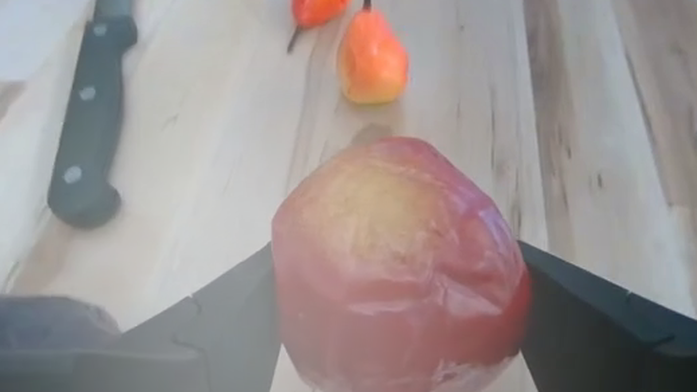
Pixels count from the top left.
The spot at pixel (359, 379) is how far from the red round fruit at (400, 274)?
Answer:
2.0cm
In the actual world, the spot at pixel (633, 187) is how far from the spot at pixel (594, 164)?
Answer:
1.6cm
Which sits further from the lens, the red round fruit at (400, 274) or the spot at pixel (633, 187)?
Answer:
The spot at pixel (633, 187)
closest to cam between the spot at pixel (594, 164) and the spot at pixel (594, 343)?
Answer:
The spot at pixel (594, 343)
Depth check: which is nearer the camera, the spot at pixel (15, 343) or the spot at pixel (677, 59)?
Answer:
The spot at pixel (15, 343)
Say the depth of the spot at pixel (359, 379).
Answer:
7.6cm
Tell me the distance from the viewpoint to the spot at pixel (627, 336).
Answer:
6.1cm
